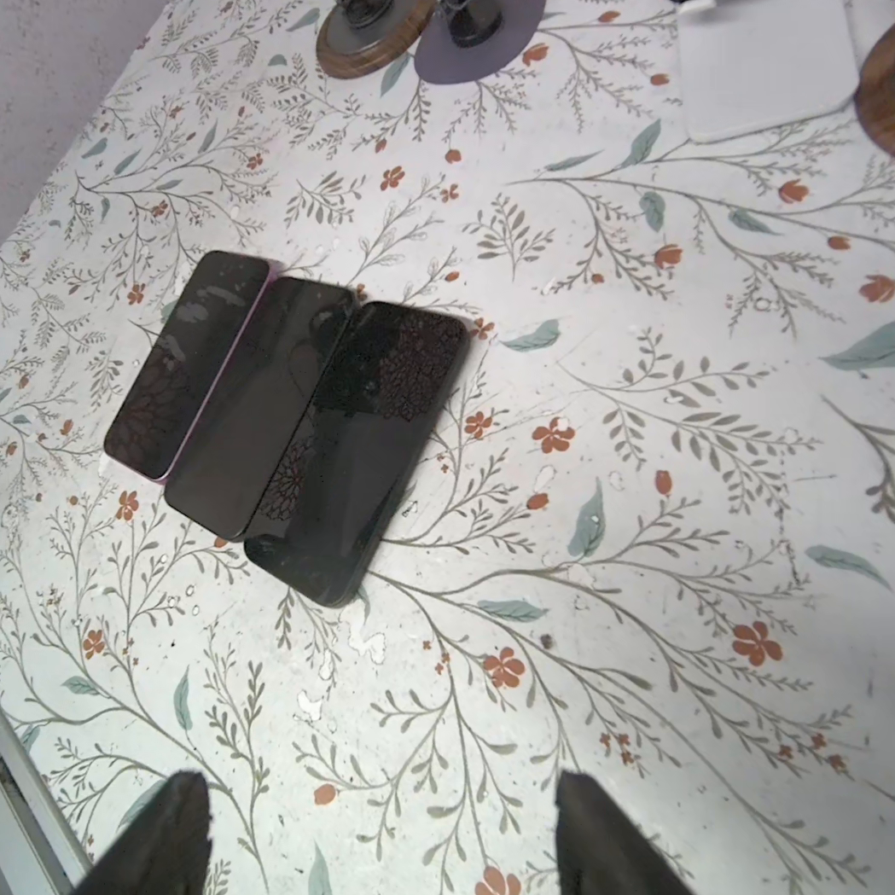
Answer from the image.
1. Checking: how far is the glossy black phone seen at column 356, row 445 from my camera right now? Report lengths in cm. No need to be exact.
I'd estimate 29 cm.
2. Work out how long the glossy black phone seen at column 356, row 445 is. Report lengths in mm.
Approximately 146 mm.
